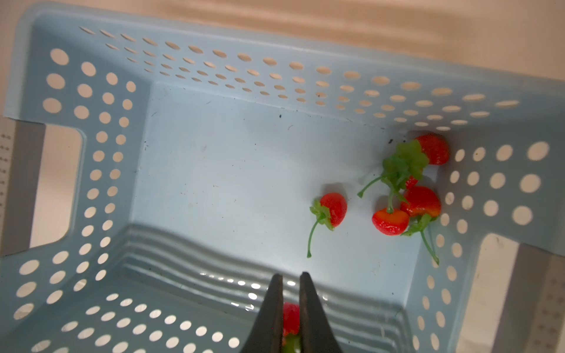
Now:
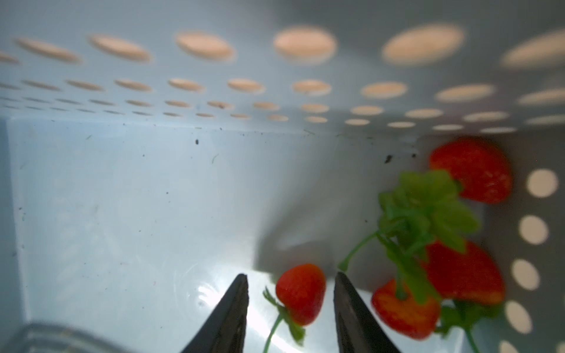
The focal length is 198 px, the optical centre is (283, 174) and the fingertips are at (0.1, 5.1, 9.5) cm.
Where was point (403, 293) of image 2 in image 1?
[391, 209]
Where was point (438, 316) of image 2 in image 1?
[408, 223]
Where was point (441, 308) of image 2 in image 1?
[410, 221]
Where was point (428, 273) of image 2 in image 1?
[405, 197]
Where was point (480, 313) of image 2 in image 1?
[429, 220]
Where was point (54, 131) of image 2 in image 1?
[184, 95]
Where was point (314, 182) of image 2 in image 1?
[348, 149]
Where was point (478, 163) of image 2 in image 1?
[433, 145]
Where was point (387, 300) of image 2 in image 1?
[382, 214]
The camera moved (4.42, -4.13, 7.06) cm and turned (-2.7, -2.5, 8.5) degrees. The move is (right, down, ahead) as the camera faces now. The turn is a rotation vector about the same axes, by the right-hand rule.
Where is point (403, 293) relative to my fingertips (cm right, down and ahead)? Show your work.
Same point in image 1: (391, 209)
Lens distortion: small
Corrected for the turn = (391, 209) rotated by (2.7, 2.5, -8.5) degrees = (405, 183)
Shift in y = 183 − 293 = -110 px
Pixels from centre = 183 − 174 = 9 px
Depth = (focal length × move down − pixels from centre × move ahead) / shift = (198 × (-4.13) − 9 × 7.06) / (-110) = (-817.74 − 63.54) / (-110) = -881.28 / (-110) = 8.0 cm
Right of the camera ≈ 4.9 cm
Down from the camera ≈ 4.5 cm
From the fingertips = (right, down, depth) − fingertips = (4.9, 4.5, 8.0) − (0.1, 5.1, 9.5) = (4.8, -0.6, -1.5) cm
Between the fingers? maybe
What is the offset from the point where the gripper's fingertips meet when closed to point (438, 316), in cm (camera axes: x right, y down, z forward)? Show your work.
Same point in image 1: (408, 223)
Lens distortion: small
Corrected for the turn = (408, 223) rotated by (2.7, 2.5, -8.5) degrees = (425, 195)
Shift in y = 195 − 316 = -121 px
Pixels from centre = 195 − 174 = 21 px
Depth = (focal length × move down − pixels from centre × move ahead) / shift = (198 × (-4.13) − 21 × 7.06) / (-121) = (-817.74 − 148.26) / (-121) = -966 / (-121) = 8.0 cm
Right of the camera ≈ 6.3 cm
Down from the camera ≈ 5.4 cm
From the fingertips = (right, down, depth) − fingertips = (6.3, 5.4, 8.0) − (0.1, 5.1, 9.5) = (6.2, 0.3, -1.5) cm
Between the fingers? no
